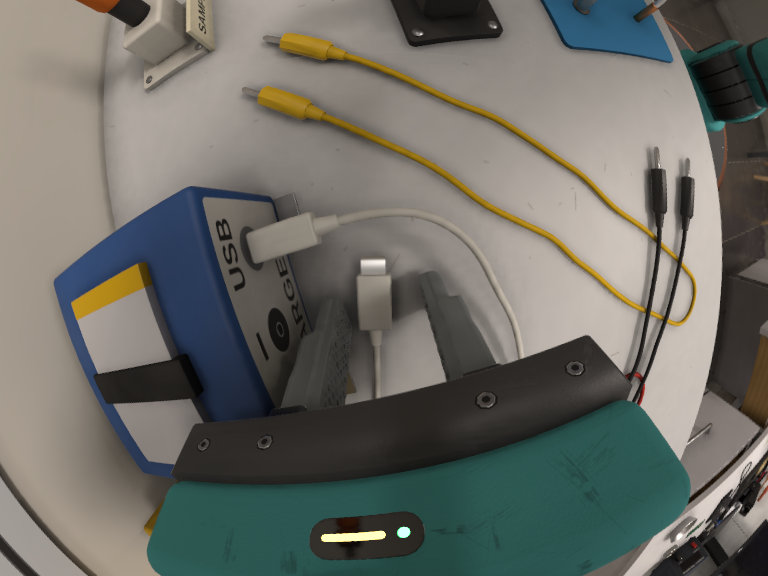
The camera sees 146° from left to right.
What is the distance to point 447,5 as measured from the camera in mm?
104

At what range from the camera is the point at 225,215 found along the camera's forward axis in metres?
0.10

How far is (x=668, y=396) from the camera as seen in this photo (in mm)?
170

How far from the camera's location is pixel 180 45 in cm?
11.6

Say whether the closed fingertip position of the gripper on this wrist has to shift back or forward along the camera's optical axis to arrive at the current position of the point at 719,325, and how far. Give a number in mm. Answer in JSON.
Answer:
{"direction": "forward", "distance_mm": 761}

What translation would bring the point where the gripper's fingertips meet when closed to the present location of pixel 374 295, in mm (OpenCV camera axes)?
(-5, -3, -4)

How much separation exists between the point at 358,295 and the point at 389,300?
16mm

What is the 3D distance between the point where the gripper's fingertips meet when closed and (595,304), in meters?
0.13

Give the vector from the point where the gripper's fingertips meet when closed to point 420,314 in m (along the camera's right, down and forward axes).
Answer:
(0.020, 0.007, 0.007)

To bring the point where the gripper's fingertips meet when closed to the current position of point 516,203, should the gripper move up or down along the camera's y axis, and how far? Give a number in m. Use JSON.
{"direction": "up", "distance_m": 0.052}

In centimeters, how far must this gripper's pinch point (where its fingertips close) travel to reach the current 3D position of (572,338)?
12.0

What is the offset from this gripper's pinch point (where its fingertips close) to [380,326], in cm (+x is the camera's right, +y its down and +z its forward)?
(-0.2, 1.2, 0.0)

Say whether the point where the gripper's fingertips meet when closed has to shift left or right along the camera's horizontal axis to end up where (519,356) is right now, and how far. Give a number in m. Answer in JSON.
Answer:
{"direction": "right", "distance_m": 0.073}

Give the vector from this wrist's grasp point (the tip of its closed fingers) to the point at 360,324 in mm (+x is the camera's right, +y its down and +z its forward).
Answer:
(-12, 12, 0)

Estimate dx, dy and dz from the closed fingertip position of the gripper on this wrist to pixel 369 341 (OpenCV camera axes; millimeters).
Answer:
(-8, 22, 12)

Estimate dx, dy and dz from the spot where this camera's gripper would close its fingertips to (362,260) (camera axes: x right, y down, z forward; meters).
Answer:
(-0.010, -0.021, -0.005)

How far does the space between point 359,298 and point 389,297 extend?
1.5 centimetres

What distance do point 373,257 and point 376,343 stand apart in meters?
0.04

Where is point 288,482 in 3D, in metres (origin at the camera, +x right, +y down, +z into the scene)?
(-0.020, 0.040, 0.051)

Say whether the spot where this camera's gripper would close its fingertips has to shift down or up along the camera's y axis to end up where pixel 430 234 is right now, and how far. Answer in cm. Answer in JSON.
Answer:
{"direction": "up", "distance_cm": 3.4}
